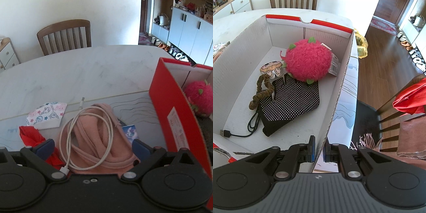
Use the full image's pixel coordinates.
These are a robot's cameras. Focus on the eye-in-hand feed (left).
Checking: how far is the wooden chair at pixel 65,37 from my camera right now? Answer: Depth: 84.2 centimetres.
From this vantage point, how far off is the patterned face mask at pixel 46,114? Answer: Maybe 24.2 centimetres.
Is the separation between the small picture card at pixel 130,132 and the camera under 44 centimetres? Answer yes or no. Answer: Yes.
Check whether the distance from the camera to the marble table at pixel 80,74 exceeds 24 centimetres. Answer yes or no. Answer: Yes.
